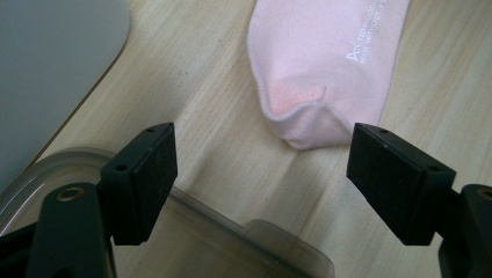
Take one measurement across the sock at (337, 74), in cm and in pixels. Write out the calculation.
Real size ≈ 7.5 cm
Edges: (253, 74), (391, 74)
Size in pixels = 391 − 253 = 138 px
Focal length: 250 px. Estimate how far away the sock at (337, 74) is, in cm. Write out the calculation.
Distance = focal length × real size / size in pixels = 250 × 7.5 / 138 = 13.6 cm
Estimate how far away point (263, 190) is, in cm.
11.9
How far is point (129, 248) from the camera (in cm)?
11.1
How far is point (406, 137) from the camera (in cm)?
12.8
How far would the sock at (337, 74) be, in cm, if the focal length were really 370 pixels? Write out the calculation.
Distance = focal length × real size / size in pixels = 370 × 7.5 / 138 = 20.1 cm
